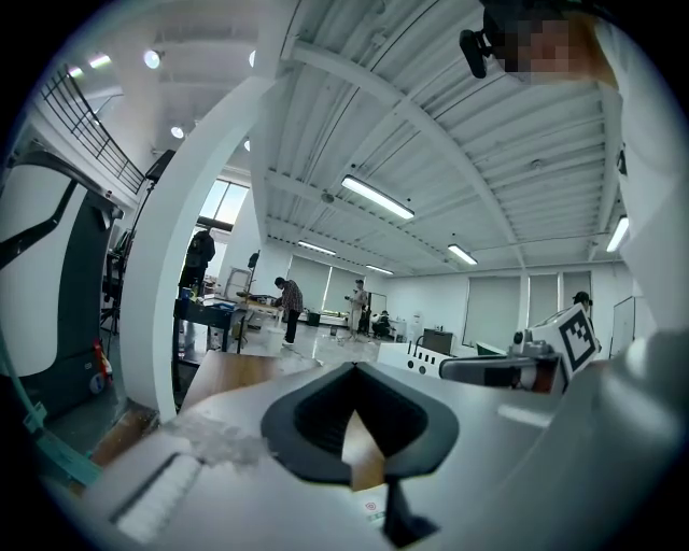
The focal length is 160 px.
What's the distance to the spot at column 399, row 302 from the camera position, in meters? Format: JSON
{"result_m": 5.25}
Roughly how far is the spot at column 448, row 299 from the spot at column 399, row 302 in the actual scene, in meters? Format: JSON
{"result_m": 1.54}
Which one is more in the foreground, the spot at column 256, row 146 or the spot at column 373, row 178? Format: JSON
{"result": "spot at column 256, row 146"}
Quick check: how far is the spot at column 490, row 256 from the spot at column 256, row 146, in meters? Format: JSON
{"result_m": 5.02}
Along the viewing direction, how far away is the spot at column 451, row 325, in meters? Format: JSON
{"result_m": 4.11}
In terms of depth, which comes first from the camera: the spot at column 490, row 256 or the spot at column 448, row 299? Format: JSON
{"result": "spot at column 490, row 256"}
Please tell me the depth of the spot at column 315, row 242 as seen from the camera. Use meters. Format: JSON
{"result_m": 4.43}
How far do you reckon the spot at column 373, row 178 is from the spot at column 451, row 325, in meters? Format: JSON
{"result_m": 4.30}
